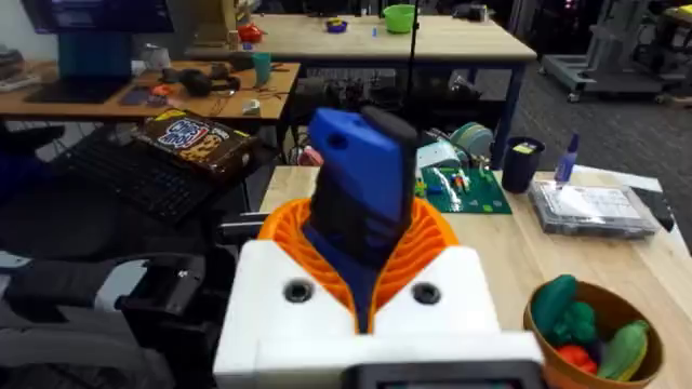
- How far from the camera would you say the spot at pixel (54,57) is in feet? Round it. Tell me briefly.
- About 7 feet from the camera.
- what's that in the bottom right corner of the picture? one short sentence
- it's a brown bowl filled with what look like toy vegetables.
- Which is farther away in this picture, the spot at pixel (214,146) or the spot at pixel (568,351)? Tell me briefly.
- I'd go with the spot at pixel (214,146).
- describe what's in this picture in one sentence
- a gripper with orange ribbed fingers holds a blue and black object in a cluttered workshop with wooden tables, a snack bag and assorted items around it.
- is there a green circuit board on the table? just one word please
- yes
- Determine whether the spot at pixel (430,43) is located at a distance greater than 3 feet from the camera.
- yes
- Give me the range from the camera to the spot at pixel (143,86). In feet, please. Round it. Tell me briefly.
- Close to 5 feet.
